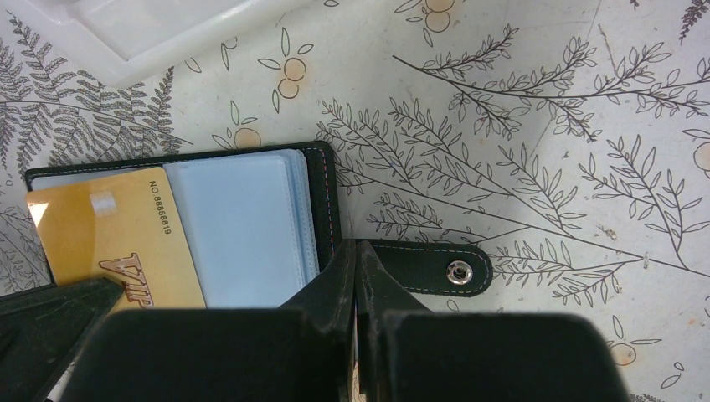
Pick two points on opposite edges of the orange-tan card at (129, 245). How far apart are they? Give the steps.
Real span ≈ 5.5 cm
Endpoints: (51, 268), (182, 231)
Span in the image = √((182 − 51)² + (268 − 231)²) = 136 px
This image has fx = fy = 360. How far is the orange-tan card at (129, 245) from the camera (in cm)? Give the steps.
Depth = focal length × real span / span in the image = 360 × 5.5 / 136 = 14.6 cm
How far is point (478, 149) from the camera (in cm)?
13.5
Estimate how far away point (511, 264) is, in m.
0.140
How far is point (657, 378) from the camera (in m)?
0.135
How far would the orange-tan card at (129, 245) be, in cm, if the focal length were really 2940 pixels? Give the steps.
Depth = focal length × real span / span in the image = 2940 × 5.5 / 136 = 118.9 cm
